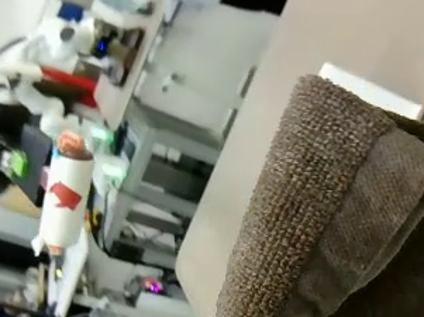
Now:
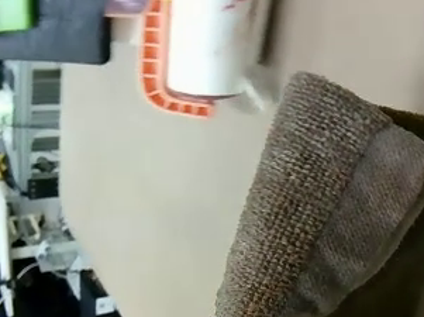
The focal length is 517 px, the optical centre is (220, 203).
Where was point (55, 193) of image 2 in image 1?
[134, 259]
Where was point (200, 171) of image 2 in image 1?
hidden
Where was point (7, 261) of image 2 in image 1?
[67, 302]
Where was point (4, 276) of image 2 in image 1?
[59, 314]
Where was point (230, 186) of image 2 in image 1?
hidden
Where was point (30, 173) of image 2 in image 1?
[117, 236]
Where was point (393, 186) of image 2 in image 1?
moved
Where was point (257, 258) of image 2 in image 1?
moved
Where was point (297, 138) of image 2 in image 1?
moved
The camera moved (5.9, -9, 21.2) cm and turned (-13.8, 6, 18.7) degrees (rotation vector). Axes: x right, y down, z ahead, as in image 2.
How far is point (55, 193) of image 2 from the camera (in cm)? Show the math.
Match in image 1: (134, 259)
Lens distortion: too large to triangulate
Depth ≈ 202.1 cm
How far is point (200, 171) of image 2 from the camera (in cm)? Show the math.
Match in image 1: hidden, so can't triangulate
Depth ≈ 38.7 cm
